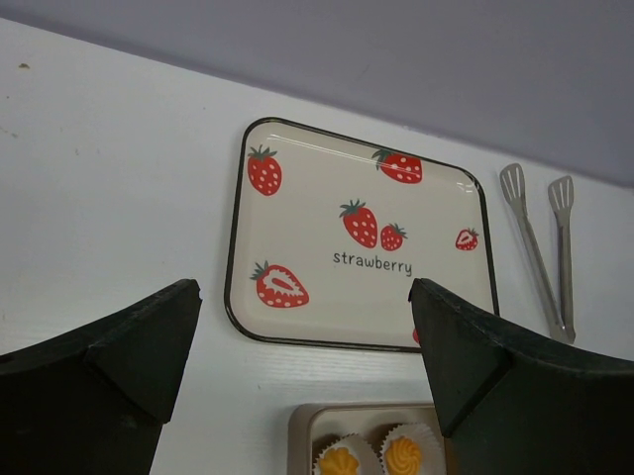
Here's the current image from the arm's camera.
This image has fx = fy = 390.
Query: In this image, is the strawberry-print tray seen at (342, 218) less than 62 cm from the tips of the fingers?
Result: Yes
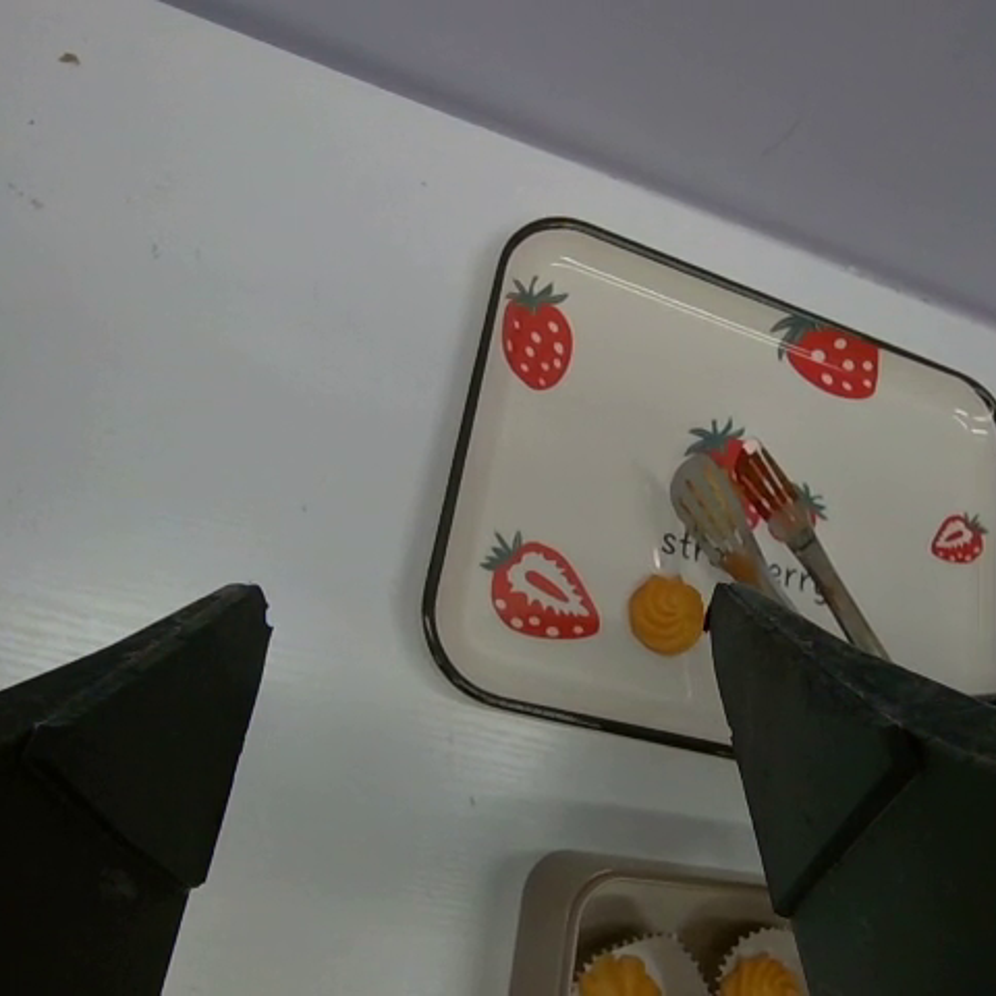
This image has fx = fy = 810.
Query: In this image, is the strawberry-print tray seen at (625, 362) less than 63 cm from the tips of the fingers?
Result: Yes
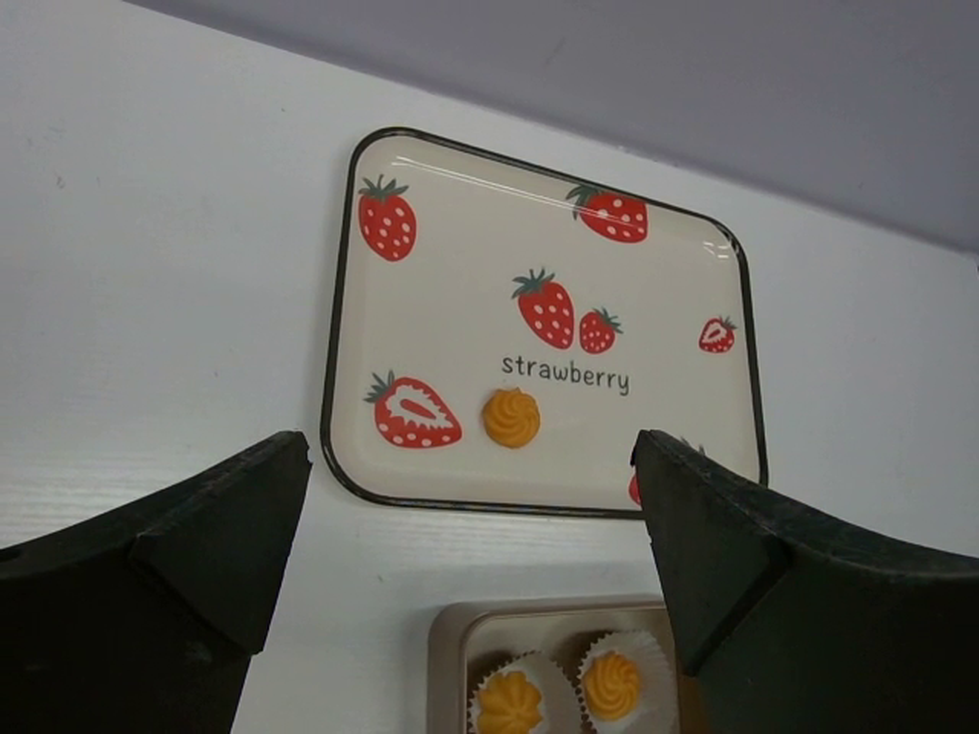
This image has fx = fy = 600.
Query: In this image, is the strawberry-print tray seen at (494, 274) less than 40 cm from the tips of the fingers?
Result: Yes
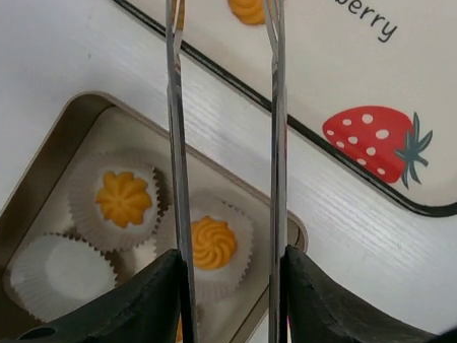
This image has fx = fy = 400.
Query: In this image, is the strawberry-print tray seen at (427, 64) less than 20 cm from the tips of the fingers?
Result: No
